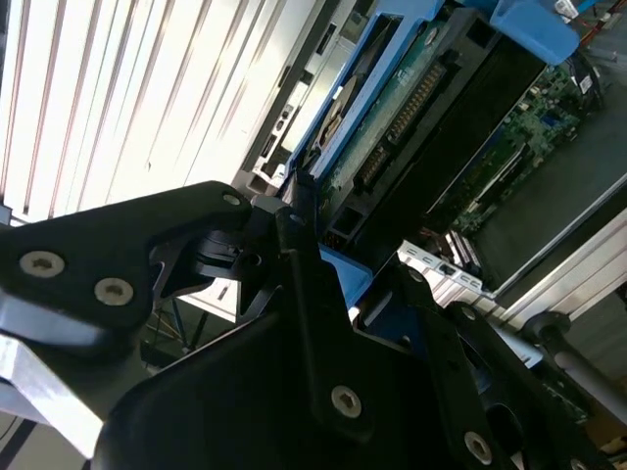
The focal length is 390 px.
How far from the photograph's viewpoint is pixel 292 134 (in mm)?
388

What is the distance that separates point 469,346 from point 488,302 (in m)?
0.645

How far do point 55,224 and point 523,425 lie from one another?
0.380 feet

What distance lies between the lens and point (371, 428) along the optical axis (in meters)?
0.066

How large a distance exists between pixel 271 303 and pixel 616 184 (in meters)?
0.433

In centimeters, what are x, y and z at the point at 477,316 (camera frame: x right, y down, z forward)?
(5.4, 2.7, 12.5)

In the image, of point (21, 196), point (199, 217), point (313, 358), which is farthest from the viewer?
point (21, 196)

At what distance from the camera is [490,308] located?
70.3 centimetres

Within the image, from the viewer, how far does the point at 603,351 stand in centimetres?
189.6

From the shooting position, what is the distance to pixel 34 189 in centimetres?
62.6

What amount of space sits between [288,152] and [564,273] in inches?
21.28

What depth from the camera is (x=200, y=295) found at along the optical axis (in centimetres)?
72.9

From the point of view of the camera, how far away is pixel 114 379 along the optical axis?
67 mm

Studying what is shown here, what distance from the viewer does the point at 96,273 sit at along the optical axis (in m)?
0.072

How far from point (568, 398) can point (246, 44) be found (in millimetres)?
2253

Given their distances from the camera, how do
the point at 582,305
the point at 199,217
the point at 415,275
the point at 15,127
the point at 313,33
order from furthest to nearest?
the point at 582,305 > the point at 15,127 > the point at 313,33 > the point at 415,275 > the point at 199,217

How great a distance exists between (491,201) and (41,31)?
2.133 ft

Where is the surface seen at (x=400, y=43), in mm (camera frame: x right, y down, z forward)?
(31, -65, 134)

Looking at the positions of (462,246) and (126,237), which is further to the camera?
(462,246)

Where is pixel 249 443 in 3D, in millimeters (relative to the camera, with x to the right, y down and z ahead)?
(-10, 33, 60)

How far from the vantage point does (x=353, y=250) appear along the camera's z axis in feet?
0.444

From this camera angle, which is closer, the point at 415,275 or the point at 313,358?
the point at 313,358

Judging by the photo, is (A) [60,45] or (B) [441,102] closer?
(B) [441,102]
